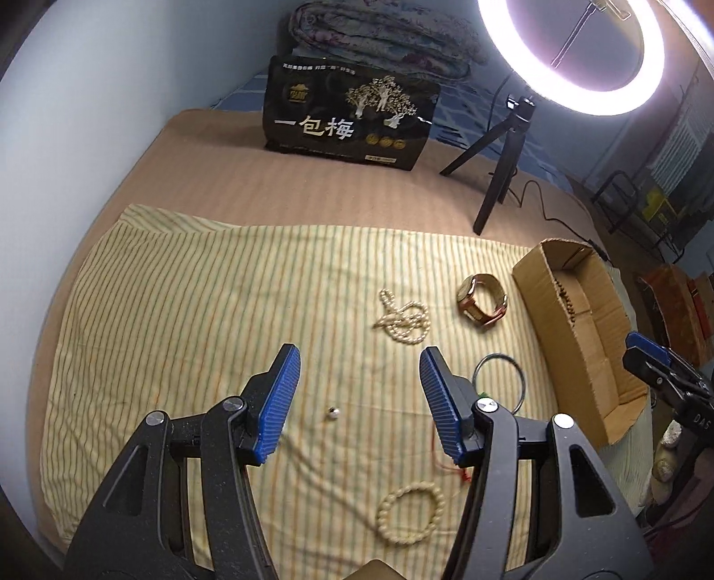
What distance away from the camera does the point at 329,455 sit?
7.01 inches

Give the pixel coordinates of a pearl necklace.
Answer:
[404,319]

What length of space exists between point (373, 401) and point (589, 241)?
0.556m

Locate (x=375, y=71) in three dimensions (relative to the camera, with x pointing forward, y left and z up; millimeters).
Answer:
(270, -22, 262)

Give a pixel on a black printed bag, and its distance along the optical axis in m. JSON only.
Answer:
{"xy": [348, 121], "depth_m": 0.327}

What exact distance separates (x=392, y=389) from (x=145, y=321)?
0.756 feet

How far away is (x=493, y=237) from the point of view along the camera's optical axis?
354mm

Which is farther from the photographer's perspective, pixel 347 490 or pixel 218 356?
pixel 218 356

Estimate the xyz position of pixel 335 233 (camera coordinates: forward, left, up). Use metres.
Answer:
(0.289, 0.023, 0.051)

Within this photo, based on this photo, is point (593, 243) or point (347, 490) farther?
point (593, 243)

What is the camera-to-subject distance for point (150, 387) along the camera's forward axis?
16.8 centimetres

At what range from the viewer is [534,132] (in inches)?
50.97

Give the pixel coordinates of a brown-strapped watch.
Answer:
(484,301)

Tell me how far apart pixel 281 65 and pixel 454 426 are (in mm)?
390

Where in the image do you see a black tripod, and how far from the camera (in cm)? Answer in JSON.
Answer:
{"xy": [510, 158], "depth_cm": 29.1}

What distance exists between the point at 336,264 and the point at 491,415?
220mm

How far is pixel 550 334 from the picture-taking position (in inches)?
9.62

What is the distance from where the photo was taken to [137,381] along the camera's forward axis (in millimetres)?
167

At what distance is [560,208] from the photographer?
18.31 inches

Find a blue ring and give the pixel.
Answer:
(499,382)

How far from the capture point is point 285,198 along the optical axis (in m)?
0.308

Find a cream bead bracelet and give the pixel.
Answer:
[411,515]

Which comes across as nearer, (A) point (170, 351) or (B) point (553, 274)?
(A) point (170, 351)
